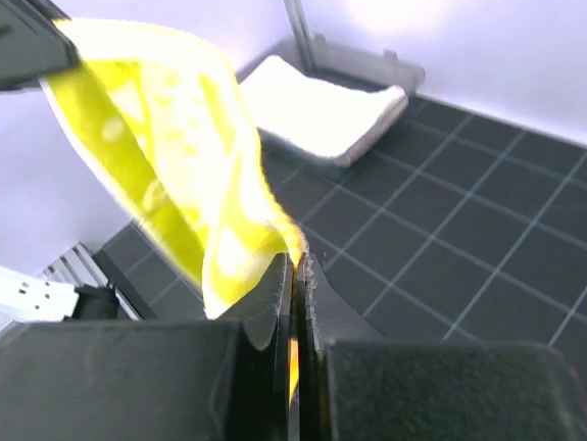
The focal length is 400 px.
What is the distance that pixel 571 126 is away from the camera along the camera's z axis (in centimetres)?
67.4

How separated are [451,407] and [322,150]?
0.747m

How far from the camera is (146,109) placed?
0.189 m

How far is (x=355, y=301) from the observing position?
61.1 centimetres

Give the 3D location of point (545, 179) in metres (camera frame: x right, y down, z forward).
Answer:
(0.416, -0.068, 0.644)

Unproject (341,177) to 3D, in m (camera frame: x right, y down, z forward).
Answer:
(0.093, -0.084, 0.773)

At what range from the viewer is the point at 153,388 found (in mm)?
32

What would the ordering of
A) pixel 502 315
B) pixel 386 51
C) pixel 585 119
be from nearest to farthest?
pixel 502 315, pixel 585 119, pixel 386 51

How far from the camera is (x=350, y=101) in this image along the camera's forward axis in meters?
0.835

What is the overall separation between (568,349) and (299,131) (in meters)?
0.586

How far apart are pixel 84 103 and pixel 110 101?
12mm

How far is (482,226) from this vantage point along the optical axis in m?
0.626

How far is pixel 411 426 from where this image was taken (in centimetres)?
3.0

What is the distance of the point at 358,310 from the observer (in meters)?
0.600

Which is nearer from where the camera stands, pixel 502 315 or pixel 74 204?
pixel 502 315

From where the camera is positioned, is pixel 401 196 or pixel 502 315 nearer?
pixel 502 315

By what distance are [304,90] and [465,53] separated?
1.138ft

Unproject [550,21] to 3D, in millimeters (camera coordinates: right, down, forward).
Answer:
(391, -302, 588)

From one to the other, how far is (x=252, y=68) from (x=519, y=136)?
61.2 centimetres

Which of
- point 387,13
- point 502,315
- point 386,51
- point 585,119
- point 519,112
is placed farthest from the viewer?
point 386,51

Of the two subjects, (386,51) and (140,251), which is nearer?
(140,251)

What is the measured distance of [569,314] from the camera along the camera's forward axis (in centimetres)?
51.3

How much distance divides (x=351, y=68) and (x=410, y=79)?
0.544 feet
